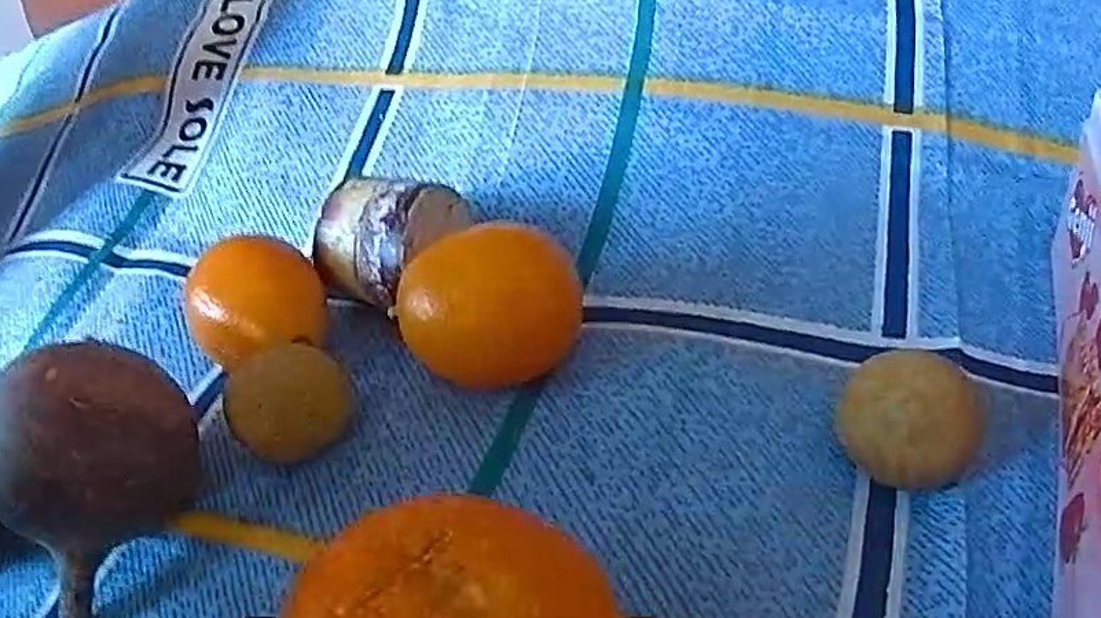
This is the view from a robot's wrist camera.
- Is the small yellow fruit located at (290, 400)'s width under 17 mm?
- nope
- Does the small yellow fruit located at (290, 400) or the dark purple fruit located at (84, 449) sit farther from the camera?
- I'd go with the small yellow fruit.
